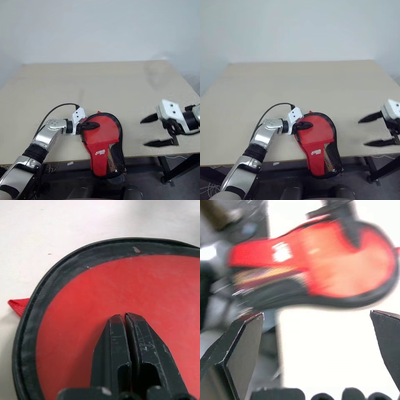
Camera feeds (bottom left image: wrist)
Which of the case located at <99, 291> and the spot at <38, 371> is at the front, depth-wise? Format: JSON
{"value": "spot at <38, 371>"}
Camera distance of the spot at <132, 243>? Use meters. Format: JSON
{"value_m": 0.147}
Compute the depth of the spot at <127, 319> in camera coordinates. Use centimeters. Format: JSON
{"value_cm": 9.0}
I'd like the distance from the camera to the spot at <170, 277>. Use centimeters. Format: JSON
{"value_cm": 12.9}
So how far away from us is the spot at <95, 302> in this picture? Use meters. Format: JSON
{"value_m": 0.113}
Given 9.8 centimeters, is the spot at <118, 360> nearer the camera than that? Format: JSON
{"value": true}
